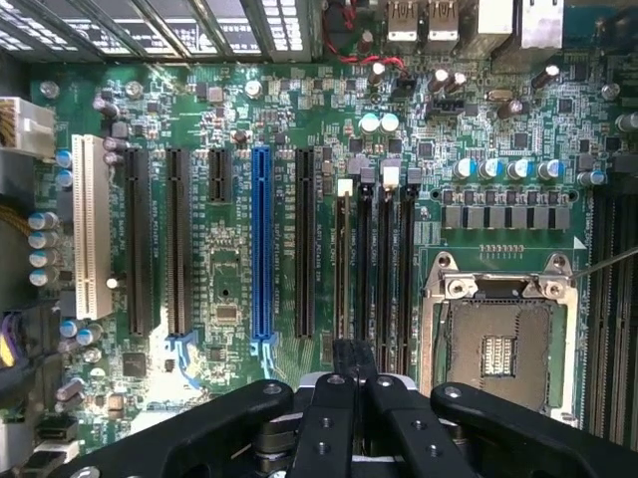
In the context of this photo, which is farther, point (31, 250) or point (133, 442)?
point (31, 250)

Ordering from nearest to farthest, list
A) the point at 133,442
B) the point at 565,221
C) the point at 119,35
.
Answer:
1. the point at 133,442
2. the point at 119,35
3. the point at 565,221

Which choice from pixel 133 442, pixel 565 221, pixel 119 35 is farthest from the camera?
pixel 565 221

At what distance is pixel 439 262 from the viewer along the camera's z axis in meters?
0.19

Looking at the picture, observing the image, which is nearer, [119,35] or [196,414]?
[196,414]

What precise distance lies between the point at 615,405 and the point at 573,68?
0.17 meters

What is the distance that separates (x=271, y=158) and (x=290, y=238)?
0.04 metres

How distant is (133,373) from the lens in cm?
19.5

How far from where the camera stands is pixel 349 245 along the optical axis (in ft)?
0.61

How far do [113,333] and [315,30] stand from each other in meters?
0.17

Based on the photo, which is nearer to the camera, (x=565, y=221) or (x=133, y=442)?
(x=133, y=442)

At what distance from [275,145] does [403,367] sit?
124 mm

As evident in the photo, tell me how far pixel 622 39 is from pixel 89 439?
32.4cm

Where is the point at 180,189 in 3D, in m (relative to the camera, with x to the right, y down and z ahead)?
(-0.064, -0.025, 0.182)

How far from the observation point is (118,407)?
19.6cm

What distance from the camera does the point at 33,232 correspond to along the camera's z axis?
18.4 cm

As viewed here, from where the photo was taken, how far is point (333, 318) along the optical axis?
0.19 metres

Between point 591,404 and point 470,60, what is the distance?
0.18m

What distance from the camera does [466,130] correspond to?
18.6cm

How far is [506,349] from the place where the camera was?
0.19 meters

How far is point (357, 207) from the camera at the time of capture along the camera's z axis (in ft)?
0.61

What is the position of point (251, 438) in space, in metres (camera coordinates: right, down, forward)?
(-0.017, 0.050, 0.099)

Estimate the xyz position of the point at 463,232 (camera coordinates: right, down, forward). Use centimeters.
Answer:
(7.0, -0.5, 18.9)
